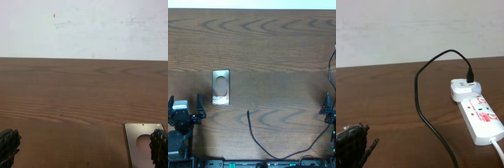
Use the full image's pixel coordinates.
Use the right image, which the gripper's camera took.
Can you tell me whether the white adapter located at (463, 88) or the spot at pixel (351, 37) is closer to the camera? white adapter located at (463, 88)
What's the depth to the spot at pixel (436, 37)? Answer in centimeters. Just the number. 58
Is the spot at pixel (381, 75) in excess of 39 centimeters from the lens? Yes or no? yes
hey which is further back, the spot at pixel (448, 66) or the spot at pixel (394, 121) spot at pixel (448, 66)
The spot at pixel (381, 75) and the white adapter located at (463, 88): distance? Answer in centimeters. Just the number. 31
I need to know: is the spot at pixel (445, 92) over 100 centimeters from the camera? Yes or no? no
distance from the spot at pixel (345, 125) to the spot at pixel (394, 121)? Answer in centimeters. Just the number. 11
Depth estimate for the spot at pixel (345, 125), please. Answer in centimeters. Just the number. 35
